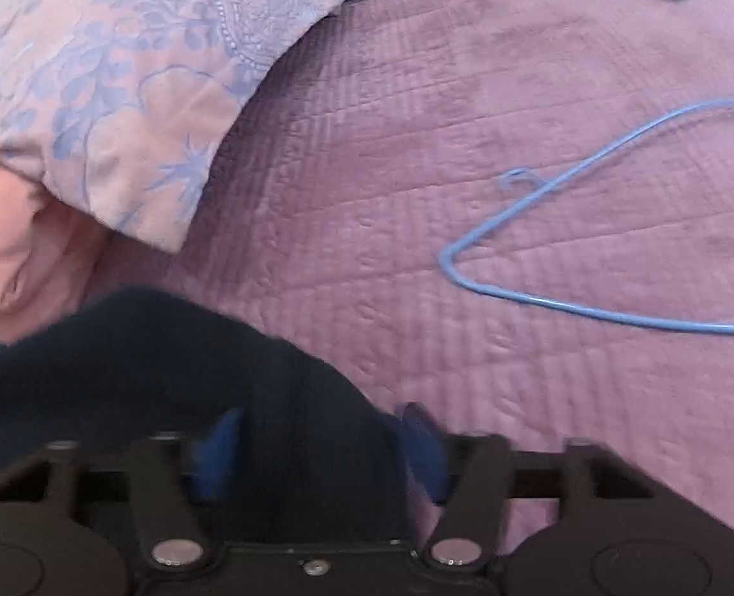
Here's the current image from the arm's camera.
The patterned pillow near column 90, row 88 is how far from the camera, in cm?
About 25.0 cm.

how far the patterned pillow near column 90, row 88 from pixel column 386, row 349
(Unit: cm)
Approximately 25.0 cm.

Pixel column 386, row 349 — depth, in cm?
23.2 cm or so.

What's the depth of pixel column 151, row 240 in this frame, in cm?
Approximately 24.6 cm.

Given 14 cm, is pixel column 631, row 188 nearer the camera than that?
No

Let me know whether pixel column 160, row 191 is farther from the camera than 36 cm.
No

